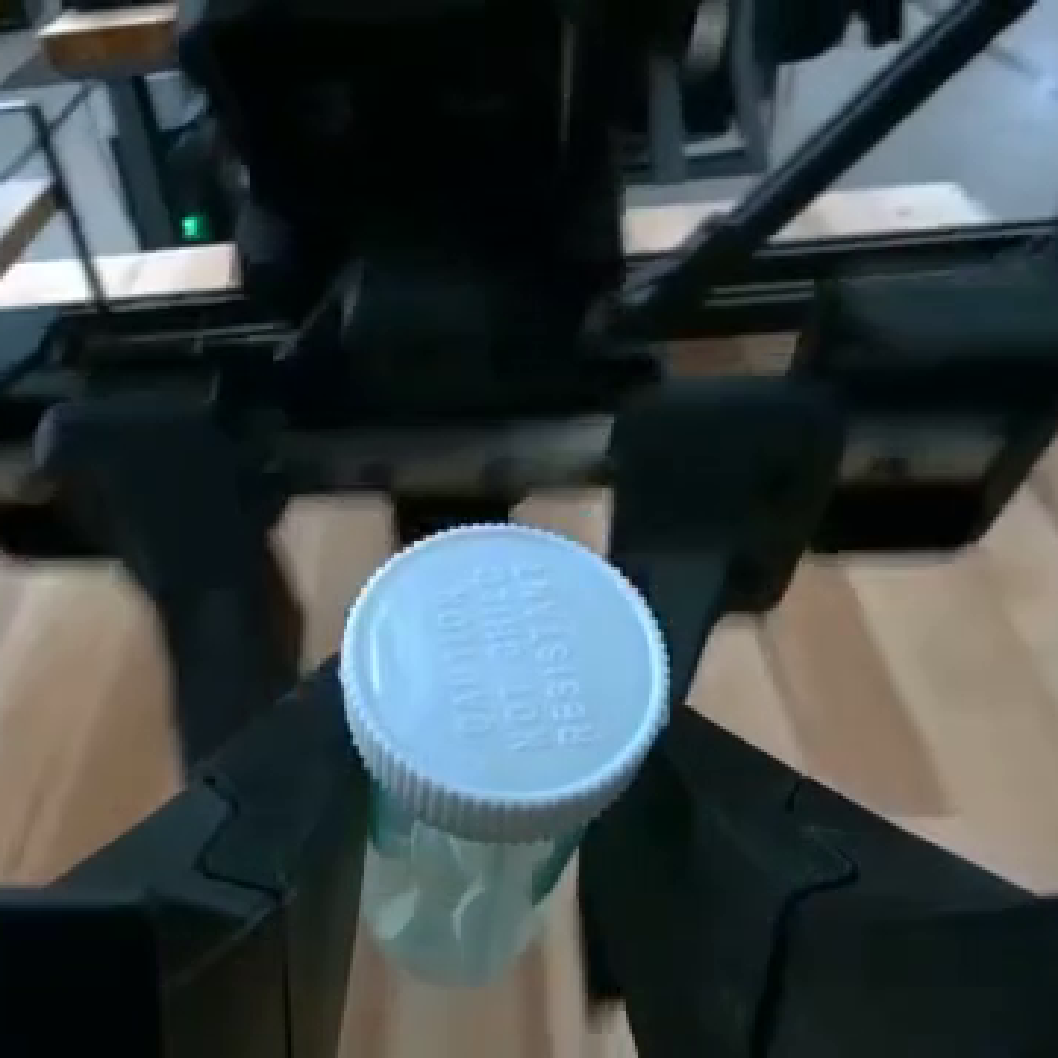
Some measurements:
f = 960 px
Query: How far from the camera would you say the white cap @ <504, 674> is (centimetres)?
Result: 7.7
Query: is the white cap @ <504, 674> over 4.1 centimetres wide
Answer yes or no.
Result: No.
